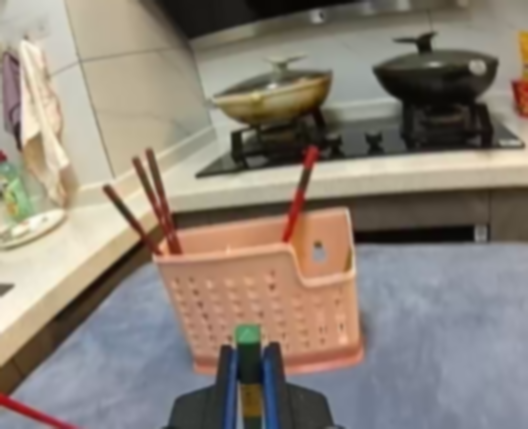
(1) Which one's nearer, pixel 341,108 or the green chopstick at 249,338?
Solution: The green chopstick at 249,338.
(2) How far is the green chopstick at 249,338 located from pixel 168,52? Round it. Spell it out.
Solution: One hundred twenty-eight centimetres.
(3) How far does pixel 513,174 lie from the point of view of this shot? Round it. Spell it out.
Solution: Sixty-seven centimetres.
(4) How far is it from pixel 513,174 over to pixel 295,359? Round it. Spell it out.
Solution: Fifty-six centimetres.
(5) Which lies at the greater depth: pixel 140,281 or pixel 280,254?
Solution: Pixel 140,281.
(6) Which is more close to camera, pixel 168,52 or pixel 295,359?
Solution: Pixel 295,359.
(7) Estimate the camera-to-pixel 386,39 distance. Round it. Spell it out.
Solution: One hundred eighteen centimetres.
